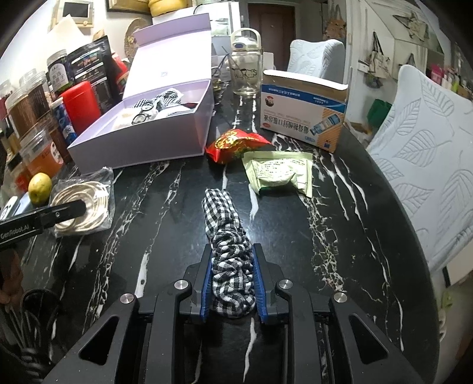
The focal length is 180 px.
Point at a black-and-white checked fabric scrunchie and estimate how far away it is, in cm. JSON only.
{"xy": [232, 259], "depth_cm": 10.1}
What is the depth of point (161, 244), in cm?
14.0
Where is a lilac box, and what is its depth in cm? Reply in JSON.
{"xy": [173, 56], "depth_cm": 32.8}
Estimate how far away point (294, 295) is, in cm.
6.7
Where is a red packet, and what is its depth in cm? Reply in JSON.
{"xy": [233, 143], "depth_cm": 18.3}
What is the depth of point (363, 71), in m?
1.113
